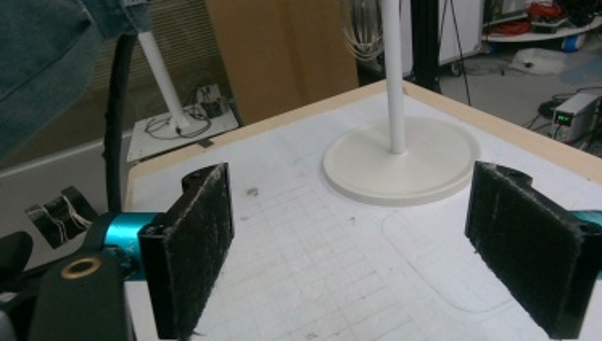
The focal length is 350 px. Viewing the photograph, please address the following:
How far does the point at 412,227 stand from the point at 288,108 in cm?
181.2

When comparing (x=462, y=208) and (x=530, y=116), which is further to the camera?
(x=530, y=116)

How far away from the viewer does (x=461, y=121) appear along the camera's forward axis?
534 millimetres

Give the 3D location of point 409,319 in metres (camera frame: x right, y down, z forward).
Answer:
(0.088, 0.121, 0.280)

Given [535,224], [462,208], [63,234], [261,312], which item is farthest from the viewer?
[63,234]

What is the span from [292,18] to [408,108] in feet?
4.811

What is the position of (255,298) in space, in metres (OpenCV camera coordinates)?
(-0.043, 0.121, 0.332)

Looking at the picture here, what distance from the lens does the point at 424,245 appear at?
1.119 feet

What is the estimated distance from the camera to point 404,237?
0.356 meters

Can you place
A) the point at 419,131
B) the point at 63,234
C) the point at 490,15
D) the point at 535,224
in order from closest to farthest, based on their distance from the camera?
1. the point at 535,224
2. the point at 419,131
3. the point at 63,234
4. the point at 490,15

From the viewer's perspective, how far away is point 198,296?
7.9 centimetres

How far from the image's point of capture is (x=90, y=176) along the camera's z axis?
2321 mm

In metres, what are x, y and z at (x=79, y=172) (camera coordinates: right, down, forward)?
(-1.482, 0.016, 2.390)

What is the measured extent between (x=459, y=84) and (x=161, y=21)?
2056 millimetres

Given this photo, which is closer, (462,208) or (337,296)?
(337,296)

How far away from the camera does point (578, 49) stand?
233.3 centimetres

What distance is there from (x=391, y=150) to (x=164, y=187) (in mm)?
348

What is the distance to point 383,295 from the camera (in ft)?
0.996

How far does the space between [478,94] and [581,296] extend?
235.7 centimetres

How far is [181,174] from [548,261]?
0.566 metres

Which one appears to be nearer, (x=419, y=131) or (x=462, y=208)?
(x=462, y=208)

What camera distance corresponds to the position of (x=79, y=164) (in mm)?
2512

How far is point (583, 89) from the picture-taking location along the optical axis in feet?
6.166
